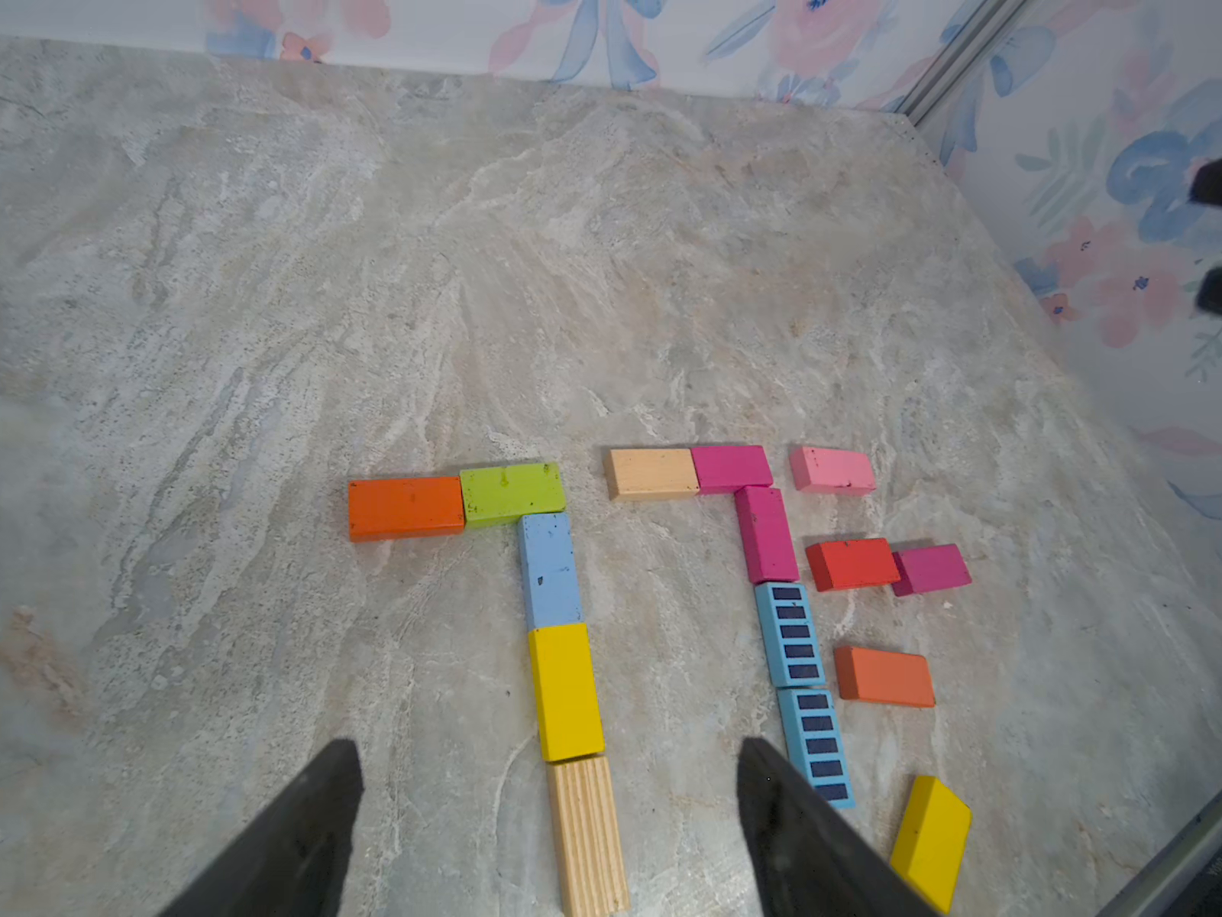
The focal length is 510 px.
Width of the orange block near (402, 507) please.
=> 0.030m.
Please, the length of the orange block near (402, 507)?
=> 0.060m.
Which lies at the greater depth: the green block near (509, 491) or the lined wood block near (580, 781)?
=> The green block.
